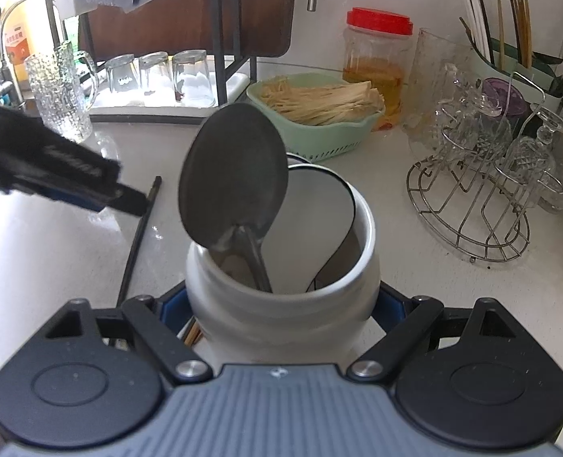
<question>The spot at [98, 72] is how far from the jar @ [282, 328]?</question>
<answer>Close to 53.2 cm.</answer>
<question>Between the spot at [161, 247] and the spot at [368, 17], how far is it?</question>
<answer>roughly 37.5 cm</answer>
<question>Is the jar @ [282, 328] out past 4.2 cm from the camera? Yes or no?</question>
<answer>yes</answer>
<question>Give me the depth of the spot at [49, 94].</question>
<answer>29.3 cm from the camera.</answer>
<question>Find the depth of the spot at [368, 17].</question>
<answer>Maybe 30.6 cm.</answer>
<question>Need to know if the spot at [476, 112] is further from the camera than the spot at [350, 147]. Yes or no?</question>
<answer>no</answer>
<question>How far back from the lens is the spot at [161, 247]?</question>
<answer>Maybe 27.6 cm.</answer>
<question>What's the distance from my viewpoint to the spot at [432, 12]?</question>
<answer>The camera is 32.6 cm from the spot at [432, 12].</answer>
